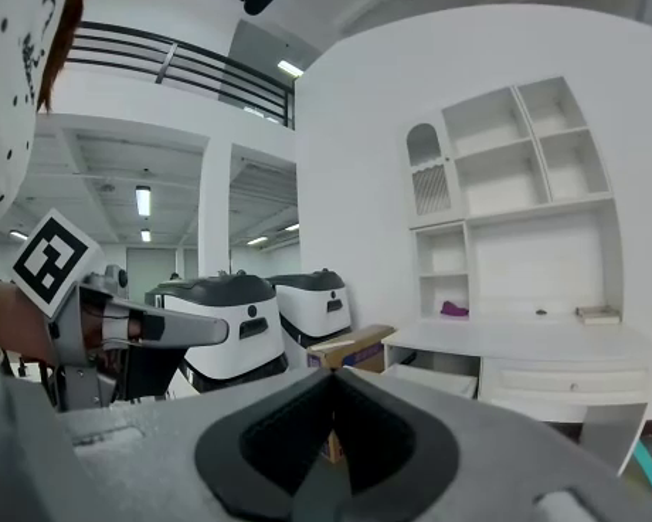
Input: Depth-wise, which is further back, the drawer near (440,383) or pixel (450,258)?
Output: Pixel (450,258).
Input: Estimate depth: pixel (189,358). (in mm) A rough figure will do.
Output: 725 millimeters.
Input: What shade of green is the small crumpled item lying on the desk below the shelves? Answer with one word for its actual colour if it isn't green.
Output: Purple
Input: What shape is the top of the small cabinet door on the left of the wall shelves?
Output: The top of the door's opening is a rounded arch.
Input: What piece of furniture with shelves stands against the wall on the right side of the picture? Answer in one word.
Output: Desk
